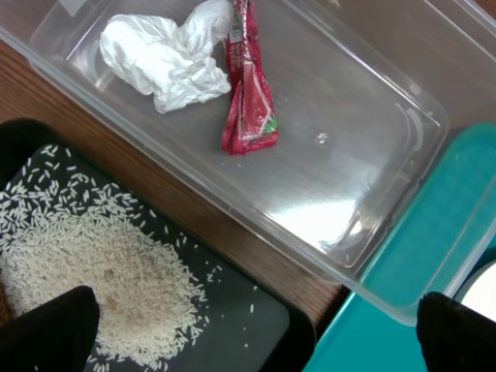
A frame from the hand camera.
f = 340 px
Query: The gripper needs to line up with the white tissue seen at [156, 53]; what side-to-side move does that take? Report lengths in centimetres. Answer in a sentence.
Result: Seen from the wrist camera, the white tissue seen at [156, 53] is offset from the fingertips by 6.8 cm to the left.
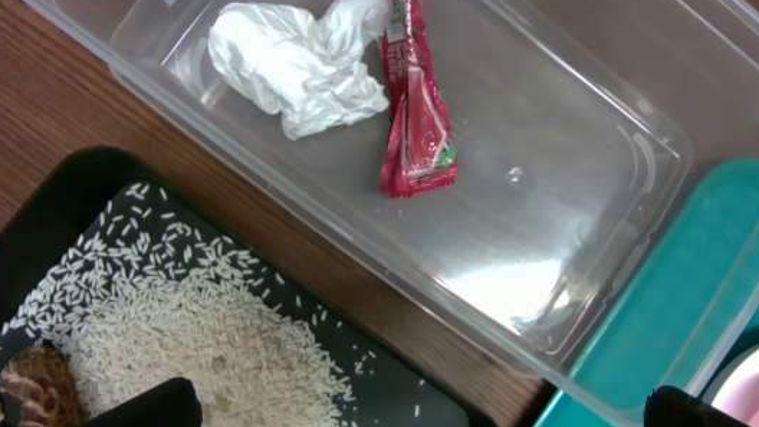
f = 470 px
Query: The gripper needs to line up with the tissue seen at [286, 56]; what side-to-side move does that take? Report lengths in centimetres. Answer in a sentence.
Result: Seen from the wrist camera, the tissue seen at [286, 56] is offset from the fingertips by 6.5 cm to the left.
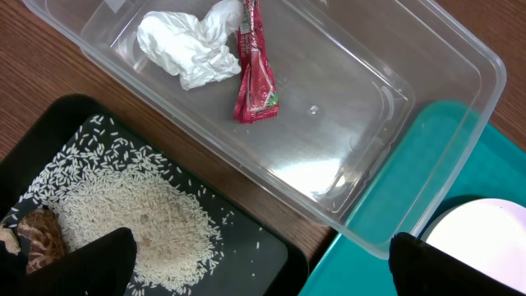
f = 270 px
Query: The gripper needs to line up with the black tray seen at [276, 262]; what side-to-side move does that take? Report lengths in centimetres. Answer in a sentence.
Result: Seen from the wrist camera, the black tray seen at [276, 262] is offset from the fingertips by 1.3 cm to the right.
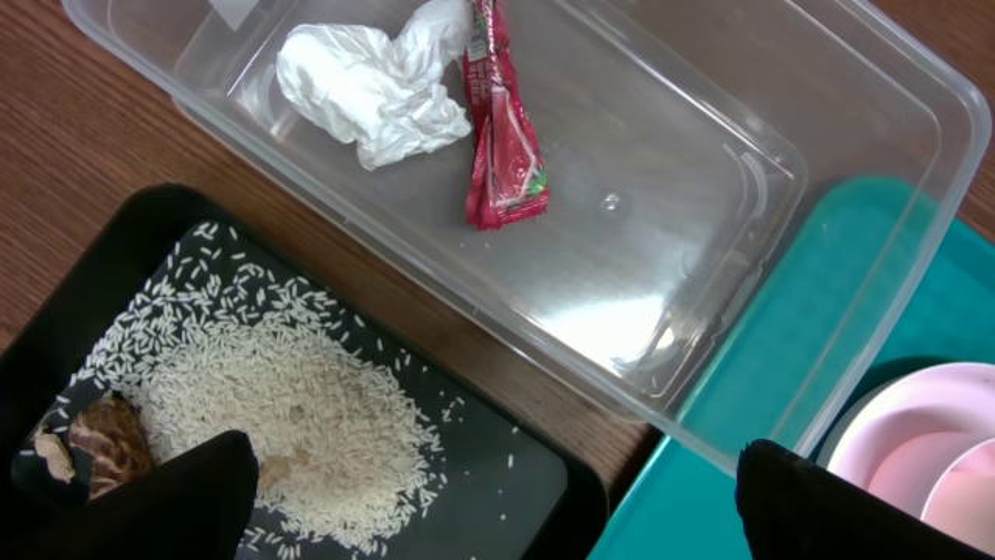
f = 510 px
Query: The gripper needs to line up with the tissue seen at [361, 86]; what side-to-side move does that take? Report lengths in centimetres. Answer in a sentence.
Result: Seen from the wrist camera, the tissue seen at [361, 86] is offset from the fingertips by 6.0 cm to the left.
